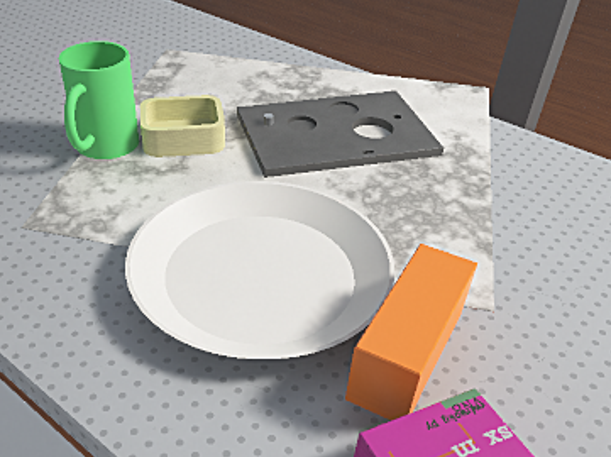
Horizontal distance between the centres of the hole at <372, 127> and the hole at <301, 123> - 3.1 in
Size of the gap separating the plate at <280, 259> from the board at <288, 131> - 1.7 in
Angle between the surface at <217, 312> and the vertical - 90 degrees
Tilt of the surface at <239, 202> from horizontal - 34 degrees
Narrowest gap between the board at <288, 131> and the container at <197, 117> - 0.9 in
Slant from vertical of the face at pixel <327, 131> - 90 degrees
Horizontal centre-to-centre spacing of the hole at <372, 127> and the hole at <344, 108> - 2.0 in
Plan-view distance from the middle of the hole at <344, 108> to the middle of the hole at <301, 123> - 2.4 in
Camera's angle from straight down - 52 degrees
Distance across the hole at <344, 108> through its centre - 1.3 in
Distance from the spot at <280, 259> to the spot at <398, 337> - 6.5 in
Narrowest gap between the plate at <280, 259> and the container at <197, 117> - 3.6 in
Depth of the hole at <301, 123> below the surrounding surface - 0.2 in
